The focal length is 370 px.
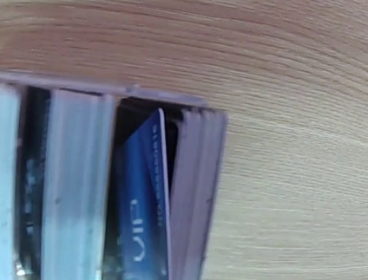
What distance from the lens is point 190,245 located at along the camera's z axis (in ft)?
0.356

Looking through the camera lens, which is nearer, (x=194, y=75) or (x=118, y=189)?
(x=118, y=189)

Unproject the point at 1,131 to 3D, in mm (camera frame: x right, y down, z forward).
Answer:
(-65, -3, 120)

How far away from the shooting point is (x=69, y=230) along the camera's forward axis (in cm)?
11.7

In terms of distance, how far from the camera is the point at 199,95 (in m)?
0.184

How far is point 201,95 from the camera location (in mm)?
184

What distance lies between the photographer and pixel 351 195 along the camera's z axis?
8.03 inches

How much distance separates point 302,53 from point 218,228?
10.5 cm

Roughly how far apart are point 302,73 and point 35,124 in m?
0.139

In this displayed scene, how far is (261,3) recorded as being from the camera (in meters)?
0.182

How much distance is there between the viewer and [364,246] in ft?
0.691

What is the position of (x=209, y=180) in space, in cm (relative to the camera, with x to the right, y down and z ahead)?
(0.8, 1.2, 10.9)

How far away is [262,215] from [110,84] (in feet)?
0.352

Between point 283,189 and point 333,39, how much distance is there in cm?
8.9

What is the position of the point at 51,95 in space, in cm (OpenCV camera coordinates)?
(-4.3, -1.5, 11.4)

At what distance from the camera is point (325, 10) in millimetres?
187

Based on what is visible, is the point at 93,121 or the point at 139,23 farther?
the point at 139,23

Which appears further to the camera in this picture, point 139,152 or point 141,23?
point 141,23

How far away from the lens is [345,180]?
202 mm

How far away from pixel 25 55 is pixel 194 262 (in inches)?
5.16
